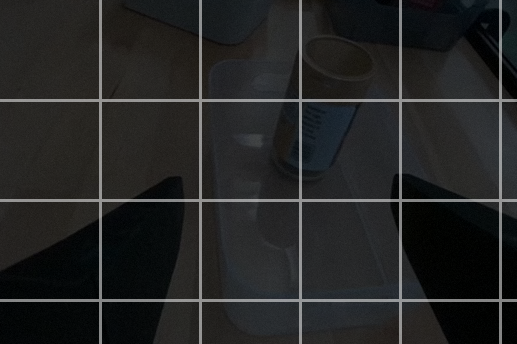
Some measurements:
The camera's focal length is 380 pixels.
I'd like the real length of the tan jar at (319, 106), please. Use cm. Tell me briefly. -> Maybe 12.1 cm.
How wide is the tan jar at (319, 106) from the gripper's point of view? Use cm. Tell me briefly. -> Somewhere near 5.5 cm.
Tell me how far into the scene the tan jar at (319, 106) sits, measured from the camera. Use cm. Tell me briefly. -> Looks like 27.6 cm.
